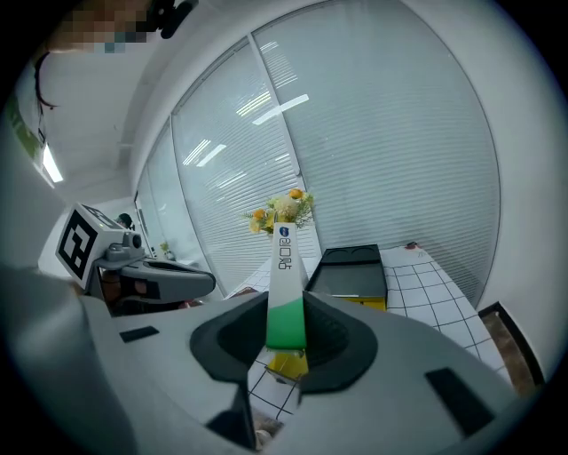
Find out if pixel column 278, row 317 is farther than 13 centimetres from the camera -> no
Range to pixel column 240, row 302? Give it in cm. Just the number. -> 8.4
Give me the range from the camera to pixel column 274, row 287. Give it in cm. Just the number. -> 9.6
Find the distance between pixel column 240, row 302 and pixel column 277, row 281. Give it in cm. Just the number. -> 3.1
